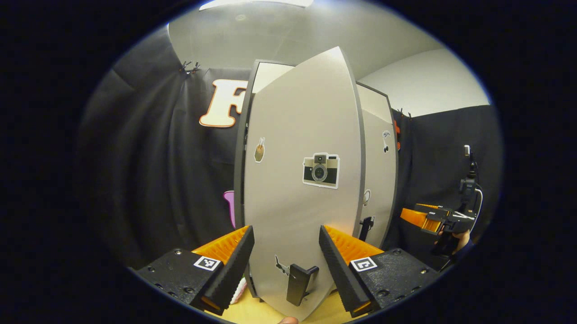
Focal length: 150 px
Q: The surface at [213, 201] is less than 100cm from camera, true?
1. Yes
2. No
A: 1.
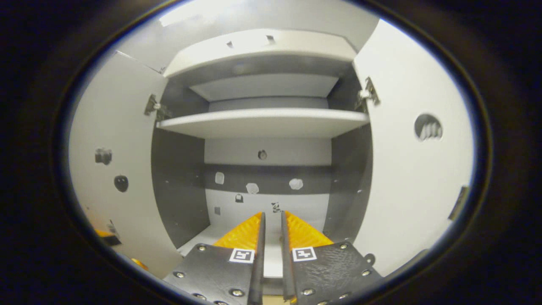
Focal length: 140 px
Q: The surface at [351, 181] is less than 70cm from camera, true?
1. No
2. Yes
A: 2.
